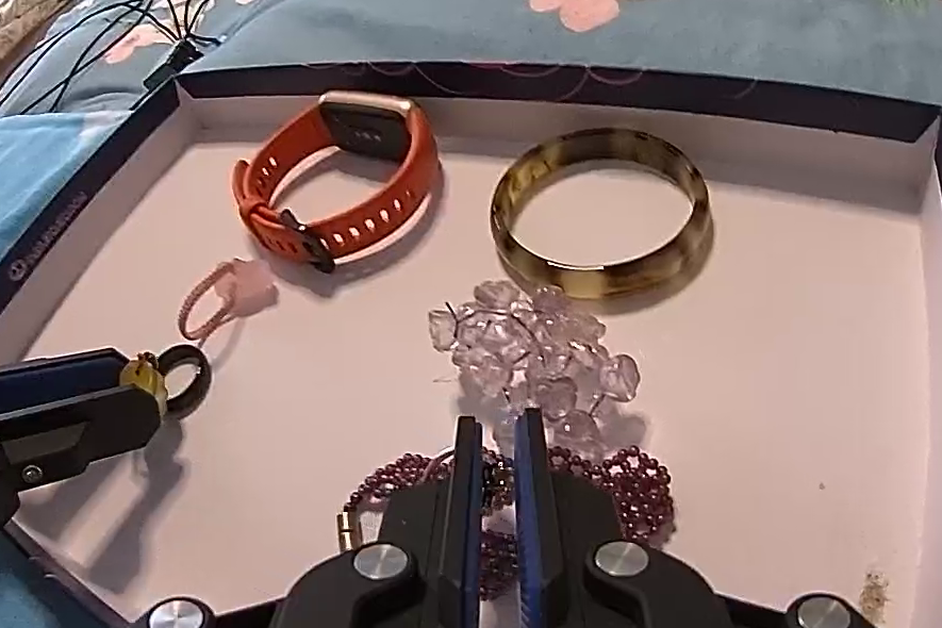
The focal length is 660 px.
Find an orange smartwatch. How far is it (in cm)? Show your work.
Position in the image: (356, 121)
Edge pixels: (258, 243), (423, 112)
Size in the image = sqrt((423 - 258)^2 + (243 - 112)^2) = 211 px
Physical size ≈ 6.5 cm
Distance = focal length * physical size / size in the image = 660 * 6.5 / 211 = 20.3 cm
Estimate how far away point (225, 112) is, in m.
0.258
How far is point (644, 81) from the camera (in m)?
0.183
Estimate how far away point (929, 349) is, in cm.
13.4
